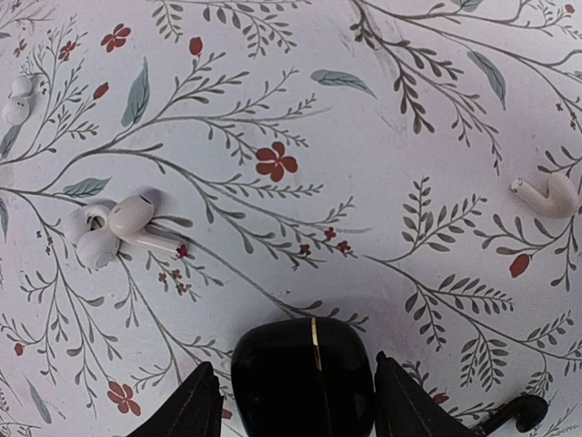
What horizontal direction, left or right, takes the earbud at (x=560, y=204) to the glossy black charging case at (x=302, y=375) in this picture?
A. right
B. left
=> B. left
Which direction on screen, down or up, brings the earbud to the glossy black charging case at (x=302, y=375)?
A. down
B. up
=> A. down
